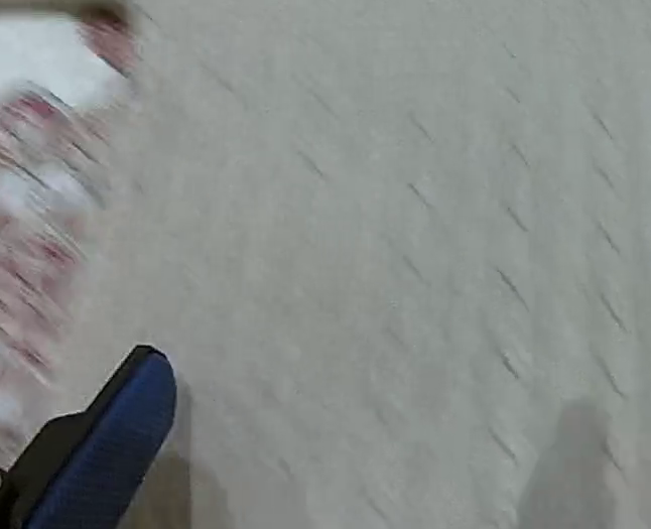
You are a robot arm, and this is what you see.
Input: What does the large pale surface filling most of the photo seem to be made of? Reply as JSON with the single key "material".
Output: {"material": "fabric"}
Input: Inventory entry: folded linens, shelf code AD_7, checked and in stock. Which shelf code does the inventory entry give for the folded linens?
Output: The shelf code given for the folded linens is AD_7.
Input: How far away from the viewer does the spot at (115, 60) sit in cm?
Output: 18.5 cm
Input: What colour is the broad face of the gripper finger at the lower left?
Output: Dark blue
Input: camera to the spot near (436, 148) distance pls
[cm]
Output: 16.7 cm
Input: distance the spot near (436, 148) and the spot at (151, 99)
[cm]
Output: 8.4 cm
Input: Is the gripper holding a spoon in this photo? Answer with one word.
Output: No
